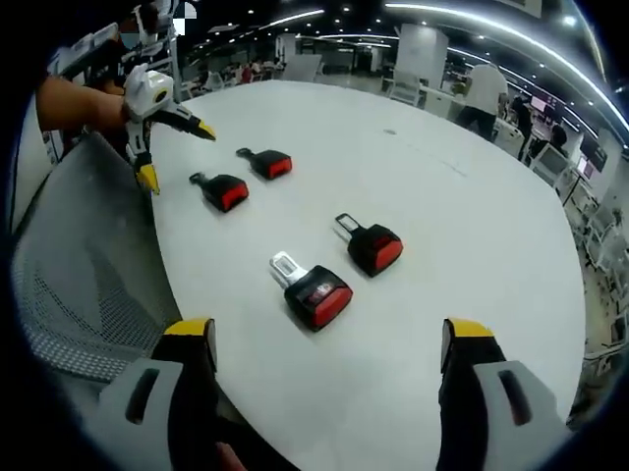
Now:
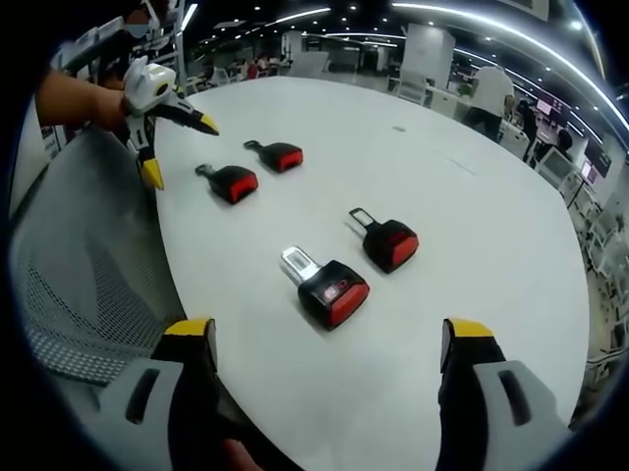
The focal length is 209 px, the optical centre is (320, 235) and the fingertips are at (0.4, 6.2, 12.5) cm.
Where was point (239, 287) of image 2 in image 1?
[231, 291]
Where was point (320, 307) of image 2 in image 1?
[305, 310]
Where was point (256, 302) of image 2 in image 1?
[247, 306]
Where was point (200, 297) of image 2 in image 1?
[196, 301]
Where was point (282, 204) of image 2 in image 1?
[272, 211]
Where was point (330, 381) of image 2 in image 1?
[317, 380]
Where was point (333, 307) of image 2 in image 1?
[317, 310]
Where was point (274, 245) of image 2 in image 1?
[264, 251]
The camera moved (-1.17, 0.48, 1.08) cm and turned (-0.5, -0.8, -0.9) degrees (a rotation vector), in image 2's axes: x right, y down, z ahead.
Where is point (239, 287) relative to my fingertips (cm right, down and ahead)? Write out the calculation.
Match in image 1: (231, 291)
Lens distortion: small
With the camera's turn undone = (231, 291) rotated by (0.5, 0.8, 0.9) degrees = (234, 287)
Disparity in x = 234 - 239 = -5 px, too small to triangulate
Estimated depth ~ 19.8 cm
Right of the camera ~ -8.3 cm
Down from the camera ~ 5.3 cm
From the fingertips = (right, down, depth) - fingertips = (-8.3, 5.3, 19.8) - (0.4, 6.2, 12.5) = (-8.7, -0.9, 7.3) cm
Would closing now pinch that exact spot? no
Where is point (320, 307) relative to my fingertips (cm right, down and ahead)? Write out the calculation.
Match in image 1: (305, 310)
Lens distortion: too large to triangulate
Estimated depth ~ 16.7 cm
Right of the camera ~ 0.1 cm
Down from the camera ~ 6.0 cm
From the fingertips = (right, down, depth) - fingertips = (0.1, 6.0, 16.7) - (0.4, 6.2, 12.5) = (-0.3, -0.2, 4.2) cm
Would closing now pinch that exact spot? no
